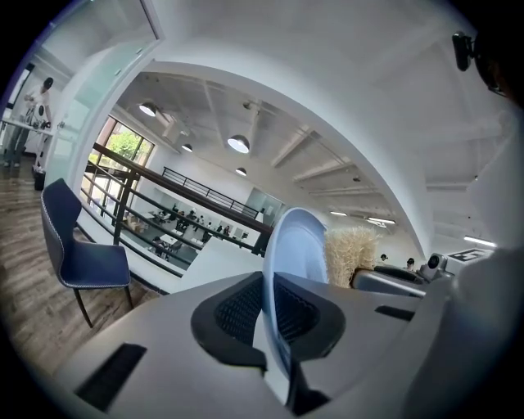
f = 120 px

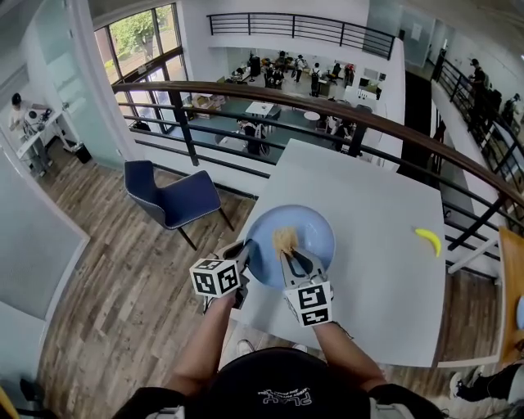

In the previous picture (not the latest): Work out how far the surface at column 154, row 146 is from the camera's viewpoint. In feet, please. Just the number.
15.6
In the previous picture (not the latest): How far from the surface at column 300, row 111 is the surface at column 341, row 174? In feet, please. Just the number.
13.2
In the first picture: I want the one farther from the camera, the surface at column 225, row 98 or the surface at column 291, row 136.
surface at column 291, row 136
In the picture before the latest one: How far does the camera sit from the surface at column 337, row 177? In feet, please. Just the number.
14.5
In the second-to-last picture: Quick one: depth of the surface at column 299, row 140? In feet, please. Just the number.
11.8
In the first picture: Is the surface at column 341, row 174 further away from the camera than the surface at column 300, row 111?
yes
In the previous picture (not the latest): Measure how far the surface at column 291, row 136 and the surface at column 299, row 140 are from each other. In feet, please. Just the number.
1.2
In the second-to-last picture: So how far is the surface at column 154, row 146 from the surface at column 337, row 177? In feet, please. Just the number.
28.9
